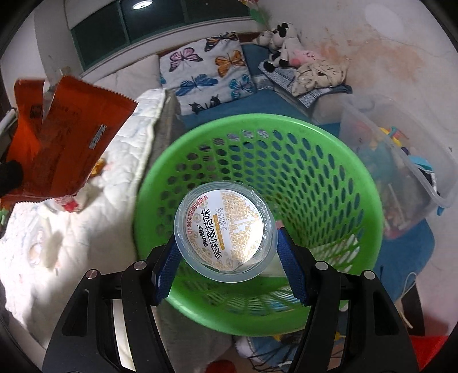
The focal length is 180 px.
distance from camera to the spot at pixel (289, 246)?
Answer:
9cm
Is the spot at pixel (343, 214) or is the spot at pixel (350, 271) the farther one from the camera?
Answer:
the spot at pixel (343, 214)
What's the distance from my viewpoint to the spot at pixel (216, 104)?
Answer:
102cm
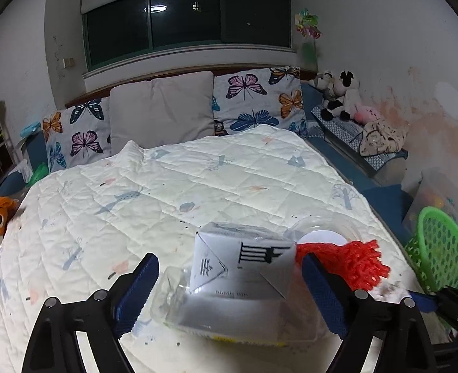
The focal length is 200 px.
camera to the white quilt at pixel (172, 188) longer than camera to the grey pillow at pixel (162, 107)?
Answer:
nope
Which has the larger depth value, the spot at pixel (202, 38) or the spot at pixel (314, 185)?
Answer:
the spot at pixel (202, 38)
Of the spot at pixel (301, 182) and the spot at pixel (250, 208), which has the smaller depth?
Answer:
the spot at pixel (250, 208)
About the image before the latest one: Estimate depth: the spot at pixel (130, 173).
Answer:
22cm
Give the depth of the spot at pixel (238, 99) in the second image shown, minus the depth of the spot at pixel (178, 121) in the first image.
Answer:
57cm
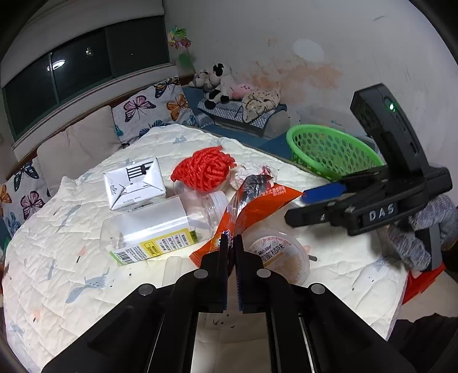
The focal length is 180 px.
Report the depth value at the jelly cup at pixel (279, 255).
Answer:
15cm
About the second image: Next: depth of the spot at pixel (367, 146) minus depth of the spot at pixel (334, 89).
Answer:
-23cm
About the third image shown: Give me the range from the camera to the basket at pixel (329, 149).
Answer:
46cm
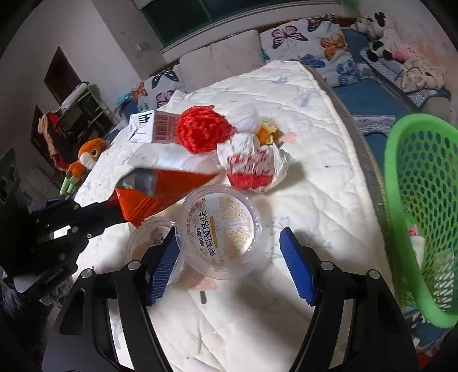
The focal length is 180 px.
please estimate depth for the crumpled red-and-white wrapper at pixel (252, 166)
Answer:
14cm
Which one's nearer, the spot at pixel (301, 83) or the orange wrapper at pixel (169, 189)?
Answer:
the orange wrapper at pixel (169, 189)
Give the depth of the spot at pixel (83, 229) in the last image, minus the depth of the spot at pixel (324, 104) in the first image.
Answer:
-54cm
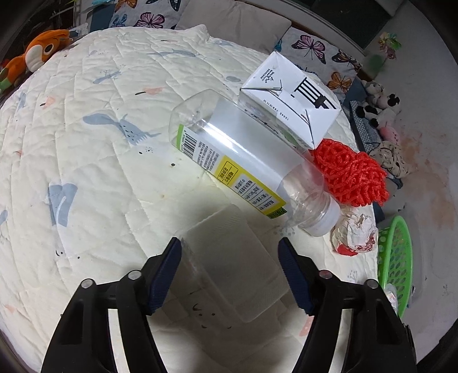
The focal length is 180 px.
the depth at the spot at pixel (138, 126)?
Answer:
15cm
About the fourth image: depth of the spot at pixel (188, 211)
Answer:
11cm
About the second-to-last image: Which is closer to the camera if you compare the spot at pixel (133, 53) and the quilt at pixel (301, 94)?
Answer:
the quilt at pixel (301, 94)
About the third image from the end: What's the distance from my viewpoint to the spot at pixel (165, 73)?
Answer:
155cm
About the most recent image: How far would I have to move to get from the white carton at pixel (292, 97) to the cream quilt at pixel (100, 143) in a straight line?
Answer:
17cm
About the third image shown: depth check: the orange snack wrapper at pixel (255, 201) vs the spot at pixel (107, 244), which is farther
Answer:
the spot at pixel (107, 244)
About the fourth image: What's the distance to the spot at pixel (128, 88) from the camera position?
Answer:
134cm
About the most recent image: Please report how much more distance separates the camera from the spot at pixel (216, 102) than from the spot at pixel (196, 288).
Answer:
3cm
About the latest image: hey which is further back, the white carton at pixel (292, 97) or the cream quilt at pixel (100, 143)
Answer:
the cream quilt
